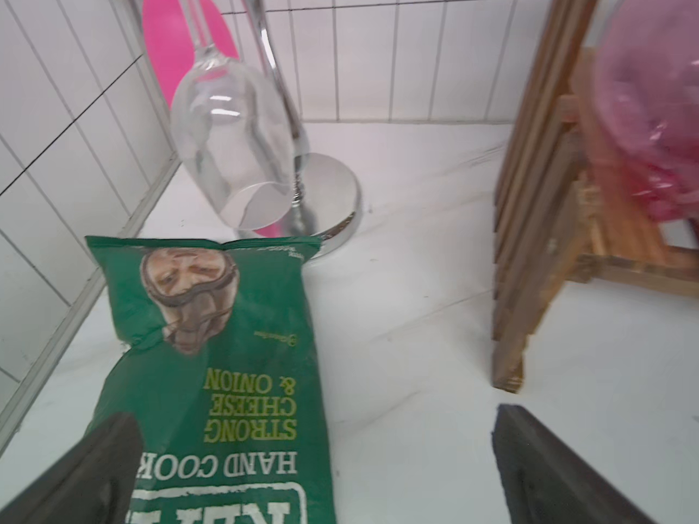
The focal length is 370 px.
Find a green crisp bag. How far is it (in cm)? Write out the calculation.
Position in the image: (215, 374)
Endpoints: (102, 391), (320, 386)
Span in pixels = √((320 − 102)² + (391 − 386)²) = 218 px
True span ≈ 13.9 cm
Depth = focal length × true span / span in pixels = 370 × 13.9 / 218 = 23.6 cm
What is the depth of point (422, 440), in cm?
24.7
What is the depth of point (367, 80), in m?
0.49
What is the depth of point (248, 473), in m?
0.22
